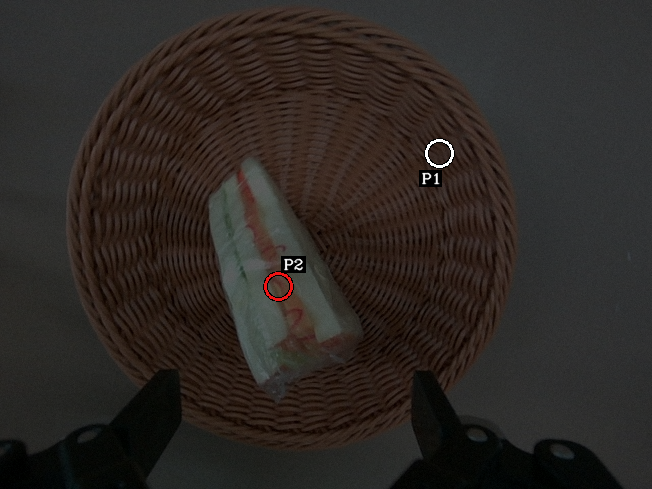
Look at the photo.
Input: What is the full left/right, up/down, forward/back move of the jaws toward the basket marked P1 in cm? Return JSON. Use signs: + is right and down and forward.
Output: {"right_cm": 8.8, "down_cm": -9.9, "forward_cm": 12.2}
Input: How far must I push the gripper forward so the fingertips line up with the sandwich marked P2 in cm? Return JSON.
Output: {"value_cm": 4.6}
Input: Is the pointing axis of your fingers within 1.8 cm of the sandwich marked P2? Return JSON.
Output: {"value": false}
